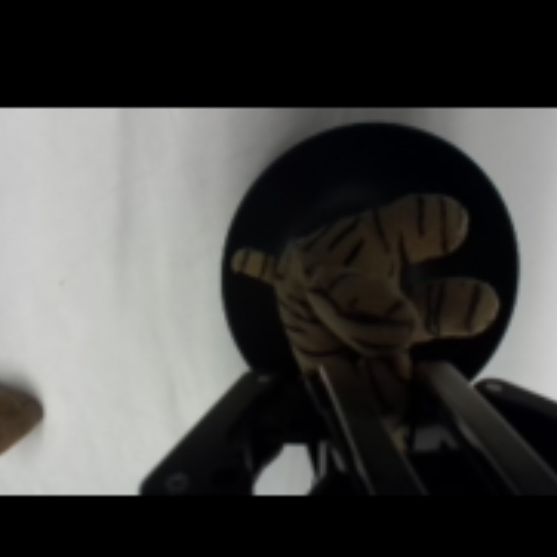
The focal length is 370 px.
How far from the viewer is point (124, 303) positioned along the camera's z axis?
0.28 m

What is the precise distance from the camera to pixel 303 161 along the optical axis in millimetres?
221

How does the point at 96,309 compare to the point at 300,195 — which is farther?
the point at 96,309

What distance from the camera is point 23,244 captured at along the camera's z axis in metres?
0.28

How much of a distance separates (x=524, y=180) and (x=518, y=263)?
0.09 metres

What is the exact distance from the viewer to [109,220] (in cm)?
27.4

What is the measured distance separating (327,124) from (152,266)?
0.525 feet

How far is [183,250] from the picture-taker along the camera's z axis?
0.901ft

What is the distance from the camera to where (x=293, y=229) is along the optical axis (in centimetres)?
24.9

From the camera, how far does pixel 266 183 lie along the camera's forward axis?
0.22m

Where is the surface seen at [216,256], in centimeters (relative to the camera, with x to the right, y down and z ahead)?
(-4.4, -1.5, 27.5)

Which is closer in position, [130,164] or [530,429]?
[530,429]

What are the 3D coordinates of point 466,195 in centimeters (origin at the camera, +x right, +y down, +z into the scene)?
(11.1, -4.9, 21.8)

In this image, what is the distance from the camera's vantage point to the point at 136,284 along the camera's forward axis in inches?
10.90

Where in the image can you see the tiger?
(367, 287)

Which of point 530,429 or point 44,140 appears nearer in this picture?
point 530,429

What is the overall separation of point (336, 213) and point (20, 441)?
11.43 inches

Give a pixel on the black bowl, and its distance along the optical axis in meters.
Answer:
(478, 210), 0.221 meters
